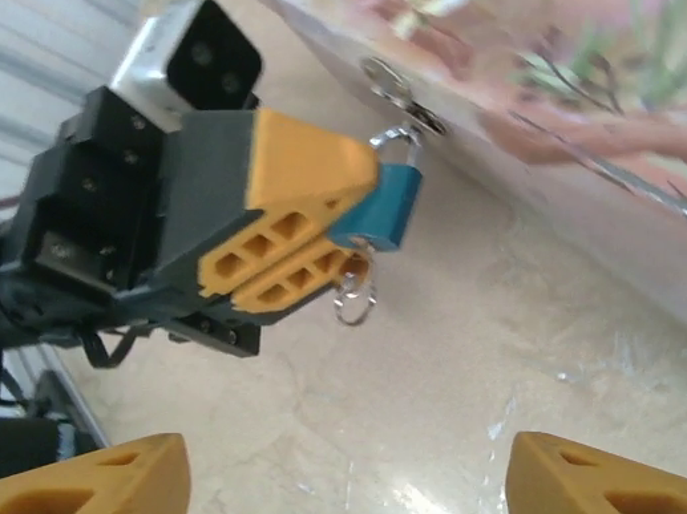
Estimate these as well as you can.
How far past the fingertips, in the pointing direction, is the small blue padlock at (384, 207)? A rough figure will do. Roughly 0.08 meters
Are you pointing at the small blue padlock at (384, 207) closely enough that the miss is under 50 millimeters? Yes
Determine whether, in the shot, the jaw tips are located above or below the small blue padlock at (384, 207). Below
